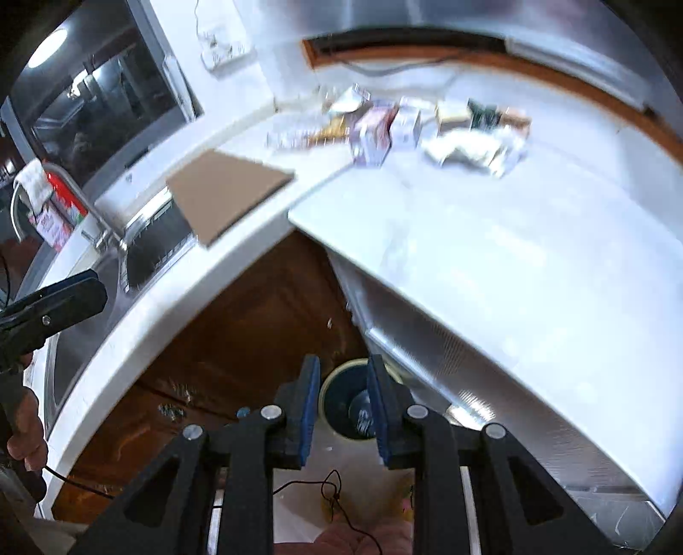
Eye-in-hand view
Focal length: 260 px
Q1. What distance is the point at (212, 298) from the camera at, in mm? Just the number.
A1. 309

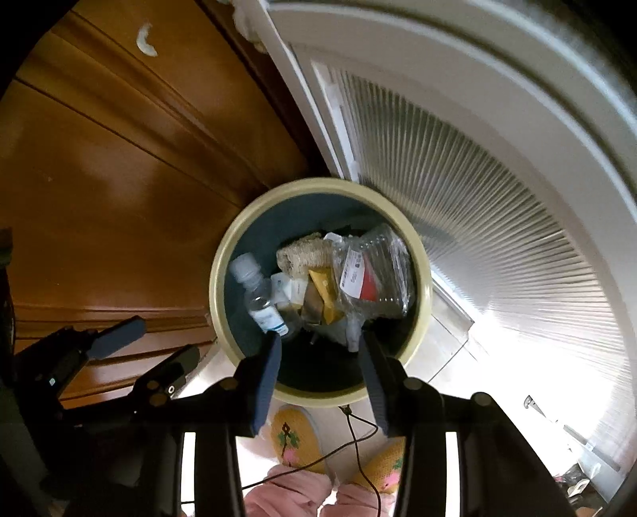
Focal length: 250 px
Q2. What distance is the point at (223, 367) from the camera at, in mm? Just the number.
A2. 529

